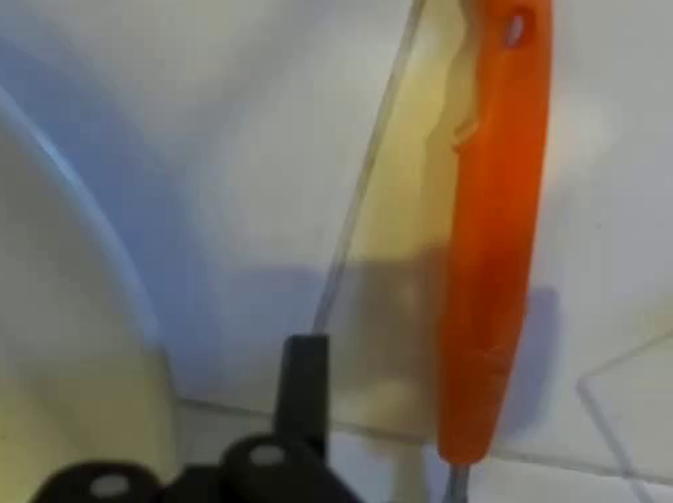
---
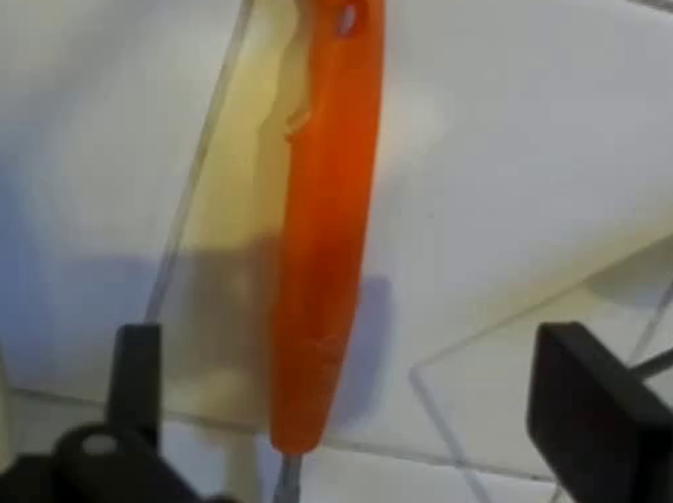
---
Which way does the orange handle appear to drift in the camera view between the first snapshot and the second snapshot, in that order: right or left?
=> Left
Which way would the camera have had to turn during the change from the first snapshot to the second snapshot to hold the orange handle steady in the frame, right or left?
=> Left
